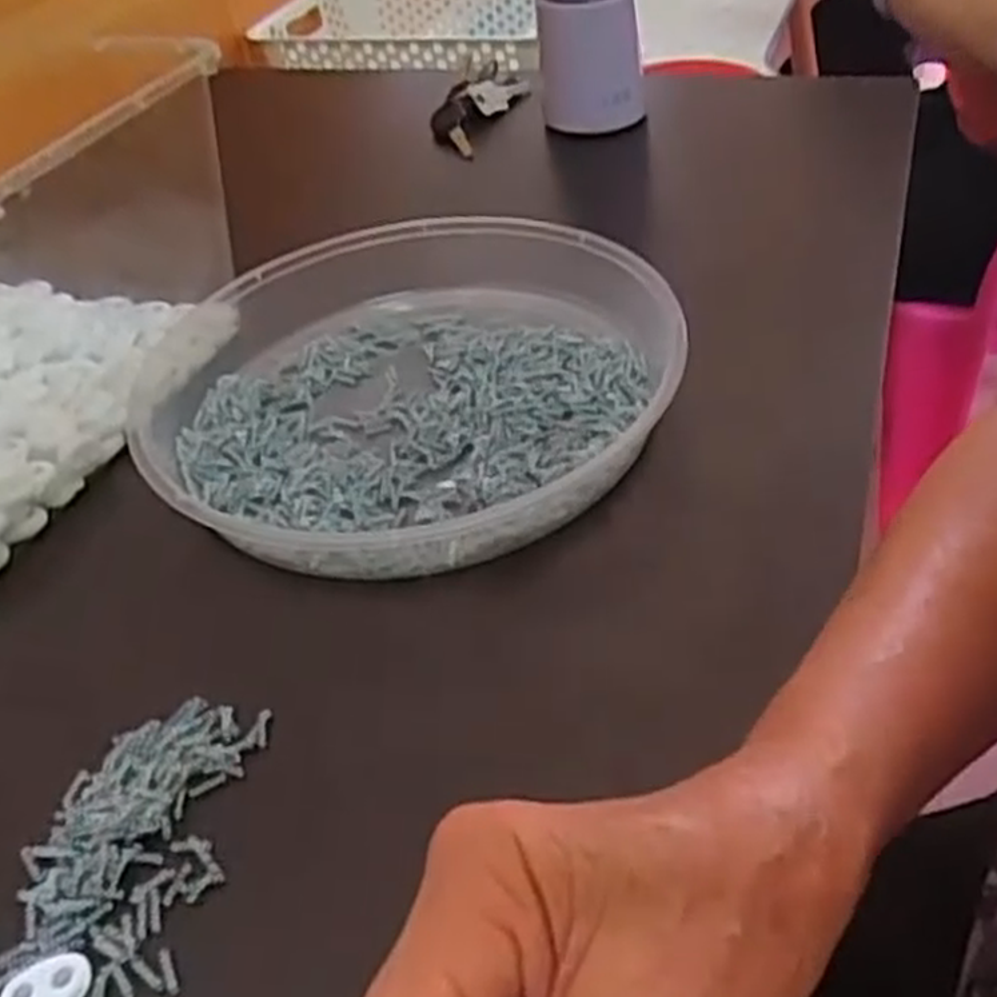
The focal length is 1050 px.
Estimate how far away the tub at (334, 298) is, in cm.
47.8
